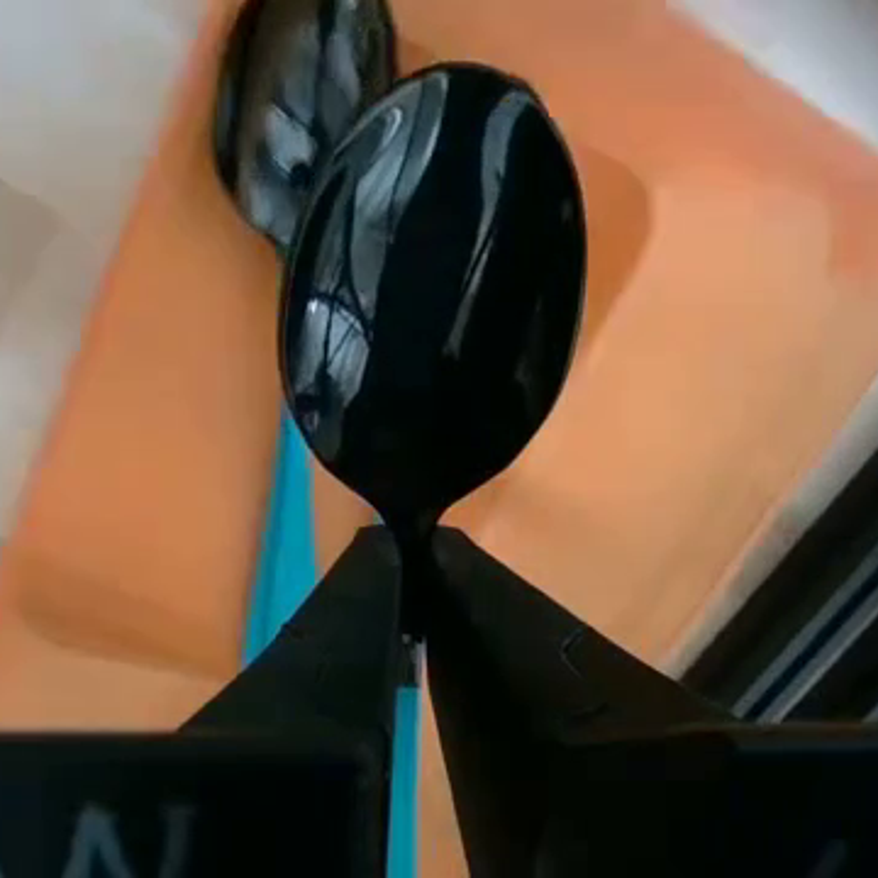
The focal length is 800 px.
the dark spoon near <432, 279> distance from lens: 84 mm
the dark spoon near <432, 279> width, estimated: 33 mm
the dark spoon near <432, 279> length: 48 mm
